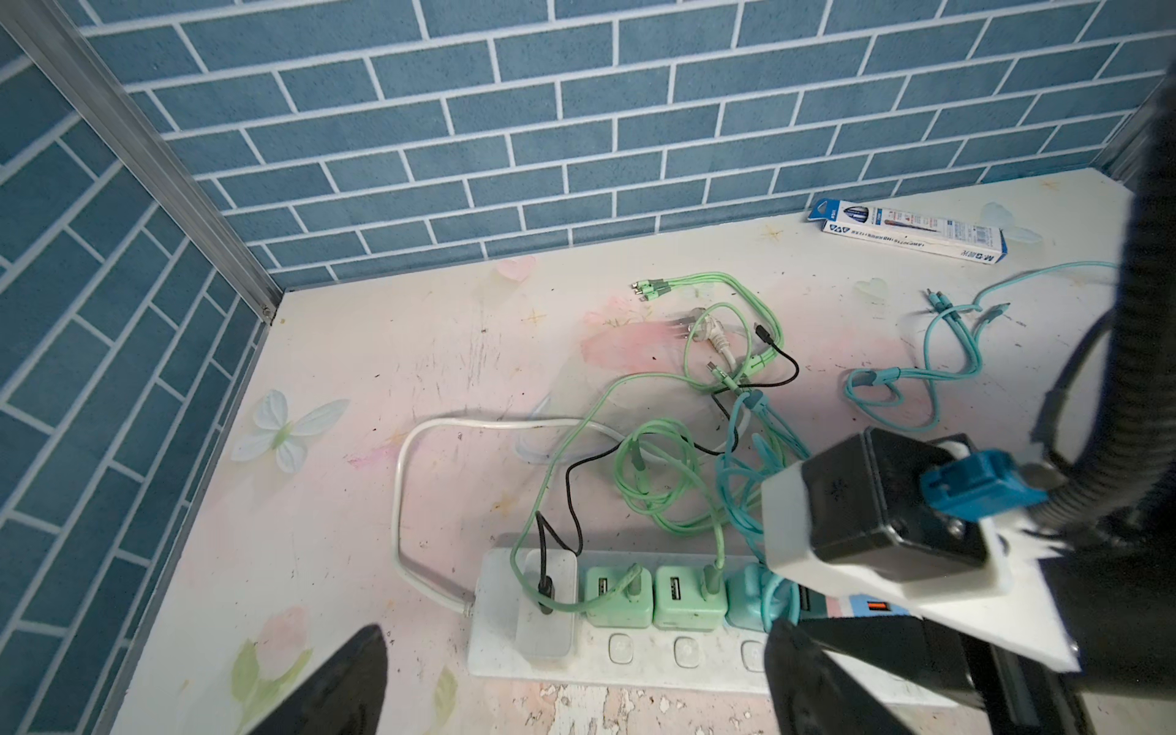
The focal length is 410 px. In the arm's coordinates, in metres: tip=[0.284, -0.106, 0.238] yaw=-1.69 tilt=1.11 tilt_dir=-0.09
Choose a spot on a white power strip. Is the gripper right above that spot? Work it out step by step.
White power strip: at (720, 656)
Spot straight below the gripper: (583, 701)
Error right in the picture ≈ 0.087 m
Error up in the picture ≈ 0.020 m
Picture right, in the arm's axes = (cos(yaw), sin(yaw)) = (cos(-1.69), sin(-1.69)) = (-0.119, -0.993)
Picture up, in the arm's axes = (-sin(yaw), cos(yaw)) = (0.993, -0.119)
Move = error right × picture right + error up × picture up = 0.087 × (-0.119, -0.993) + 0.020 × (0.993, -0.119) = (0.010, -0.089) m
Goal = tip + move = (0.284, -0.106) + (0.010, -0.089) = (0.294, -0.195) m
Length of the move = √(0.010² + (-0.089)²) = 0.090 m
Lined up (within 0.02 m)? 0.090 ≥ 0.02, so no
